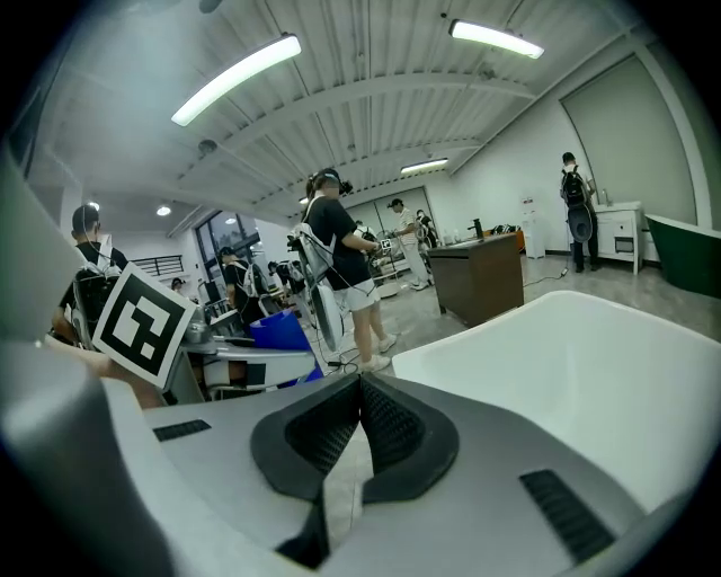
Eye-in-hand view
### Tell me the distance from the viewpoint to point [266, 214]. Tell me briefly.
The camera is 3.68 m from point [266, 214].

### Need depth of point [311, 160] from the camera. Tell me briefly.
I'd say 2.58 m.

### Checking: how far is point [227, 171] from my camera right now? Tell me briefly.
That's 1.91 m.

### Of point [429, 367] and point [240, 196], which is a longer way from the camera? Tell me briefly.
The more distant is point [240, 196].

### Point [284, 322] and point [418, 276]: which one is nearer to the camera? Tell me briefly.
Point [284, 322], by the look of it.

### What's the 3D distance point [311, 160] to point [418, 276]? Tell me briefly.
Estimated: 2.85 m.

